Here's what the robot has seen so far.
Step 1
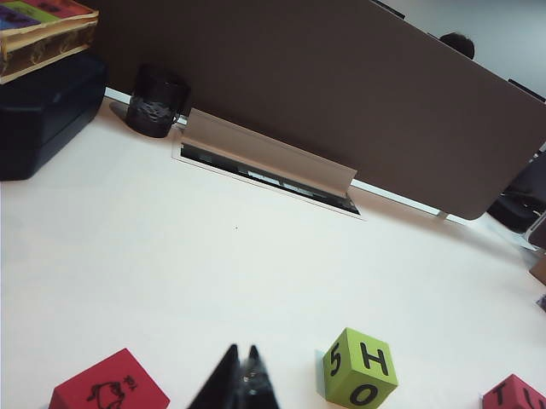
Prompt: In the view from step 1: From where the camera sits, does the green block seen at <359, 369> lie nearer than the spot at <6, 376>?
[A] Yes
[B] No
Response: [B] No

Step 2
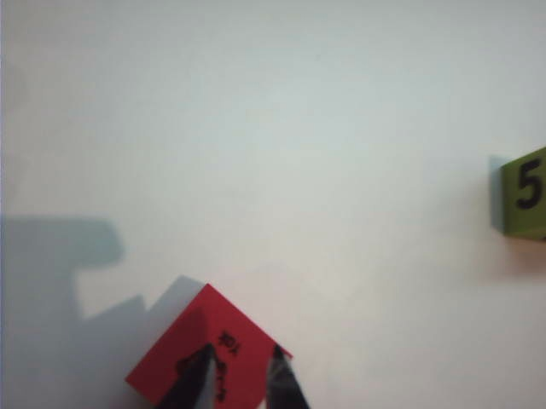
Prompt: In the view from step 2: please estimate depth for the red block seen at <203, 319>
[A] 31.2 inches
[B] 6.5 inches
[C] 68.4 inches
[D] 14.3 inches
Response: [B] 6.5 inches

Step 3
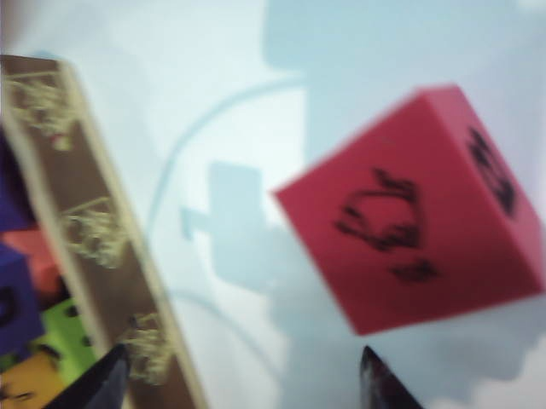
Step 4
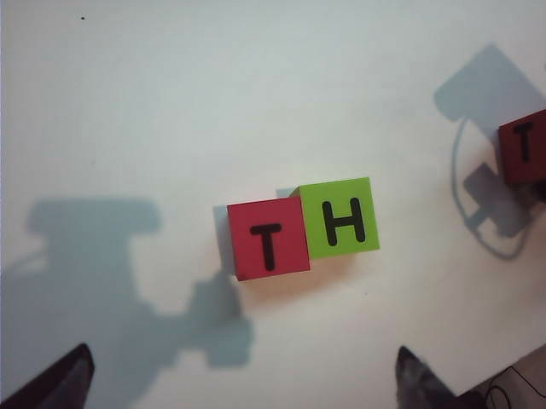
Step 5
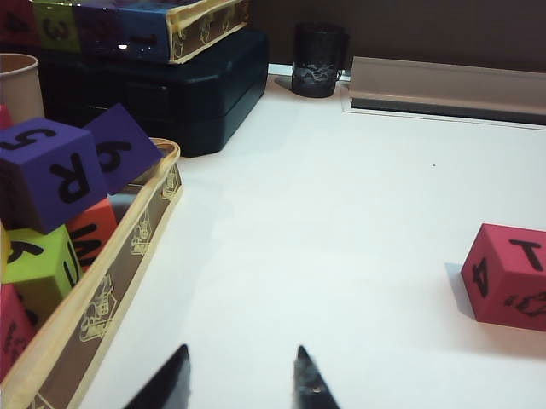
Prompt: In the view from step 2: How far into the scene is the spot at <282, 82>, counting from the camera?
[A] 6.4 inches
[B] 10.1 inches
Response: [B] 10.1 inches

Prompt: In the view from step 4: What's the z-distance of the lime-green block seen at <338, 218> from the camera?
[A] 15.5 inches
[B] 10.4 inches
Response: [B] 10.4 inches

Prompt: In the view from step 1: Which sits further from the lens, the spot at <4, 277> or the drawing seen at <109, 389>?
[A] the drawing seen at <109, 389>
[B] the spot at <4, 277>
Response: [B] the spot at <4, 277>

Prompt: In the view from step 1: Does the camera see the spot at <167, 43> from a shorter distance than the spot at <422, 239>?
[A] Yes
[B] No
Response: [A] Yes

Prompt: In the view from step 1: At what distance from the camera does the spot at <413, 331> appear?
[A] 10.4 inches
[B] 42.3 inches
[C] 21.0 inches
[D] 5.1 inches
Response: [C] 21.0 inches

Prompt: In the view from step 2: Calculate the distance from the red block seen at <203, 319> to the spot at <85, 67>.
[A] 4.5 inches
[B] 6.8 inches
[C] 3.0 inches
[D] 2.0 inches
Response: [B] 6.8 inches

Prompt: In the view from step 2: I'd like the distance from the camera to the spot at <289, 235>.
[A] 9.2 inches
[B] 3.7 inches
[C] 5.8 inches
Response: [A] 9.2 inches

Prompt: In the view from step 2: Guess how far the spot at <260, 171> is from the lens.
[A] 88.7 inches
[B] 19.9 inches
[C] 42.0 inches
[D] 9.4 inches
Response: [D] 9.4 inches

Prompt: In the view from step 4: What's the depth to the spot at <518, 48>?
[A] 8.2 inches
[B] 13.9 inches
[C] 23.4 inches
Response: [B] 13.9 inches

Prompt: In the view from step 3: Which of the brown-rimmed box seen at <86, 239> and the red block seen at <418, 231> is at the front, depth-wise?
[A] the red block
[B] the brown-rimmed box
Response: [A] the red block

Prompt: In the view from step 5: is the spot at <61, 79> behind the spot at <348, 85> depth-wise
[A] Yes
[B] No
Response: [B] No

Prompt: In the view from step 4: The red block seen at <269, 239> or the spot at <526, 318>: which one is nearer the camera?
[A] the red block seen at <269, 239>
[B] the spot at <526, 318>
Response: [A] the red block seen at <269, 239>

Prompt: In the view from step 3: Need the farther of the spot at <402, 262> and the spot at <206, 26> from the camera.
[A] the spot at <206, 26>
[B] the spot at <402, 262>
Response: [A] the spot at <206, 26>

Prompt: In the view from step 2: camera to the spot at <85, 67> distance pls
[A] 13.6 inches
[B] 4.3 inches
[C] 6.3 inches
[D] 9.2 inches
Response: [D] 9.2 inches

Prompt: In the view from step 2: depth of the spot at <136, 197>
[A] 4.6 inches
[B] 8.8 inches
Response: [B] 8.8 inches

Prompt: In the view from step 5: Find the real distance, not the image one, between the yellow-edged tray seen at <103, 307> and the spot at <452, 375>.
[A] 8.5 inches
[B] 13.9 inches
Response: [A] 8.5 inches

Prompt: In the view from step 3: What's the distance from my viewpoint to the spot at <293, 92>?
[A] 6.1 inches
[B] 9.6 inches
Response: [A] 6.1 inches

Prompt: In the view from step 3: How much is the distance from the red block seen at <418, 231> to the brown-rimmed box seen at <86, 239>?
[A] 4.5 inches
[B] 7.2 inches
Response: [B] 7.2 inches

